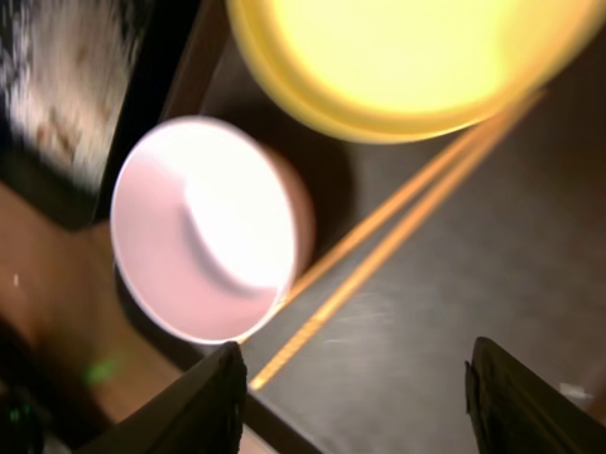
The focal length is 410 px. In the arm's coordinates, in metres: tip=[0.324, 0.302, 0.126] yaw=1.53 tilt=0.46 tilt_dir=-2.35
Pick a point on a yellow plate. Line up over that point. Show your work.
Yellow plate: pixel (388, 71)
Spot straight below the gripper: (436, 263)
Offset right in the picture ≈ -0.026 m
Offset up in the picture ≈ 0.098 m
Picture right, in the arm's axes = (cos(yaw), sin(yaw)) = (cos(1.53), sin(1.53)) = (0.041, 0.999)
Picture up, in the arm's axes = (-sin(yaw), cos(yaw)) = (-0.999, 0.041)
Move = offset right · picture right + offset up · picture up = -0.026 · (0.041, 0.999) + 0.098 · (-0.999, 0.041) = (-0.099, -0.022) m
Target = tip + move = (0.324, 0.302) + (-0.099, -0.022) = (0.225, 0.280) m
Length of the move = √((-0.099)² + (-0.022)²) = 0.101 m
Lined up before the move (within 0.02 m)? 0.101 ≥ 0.02, so no
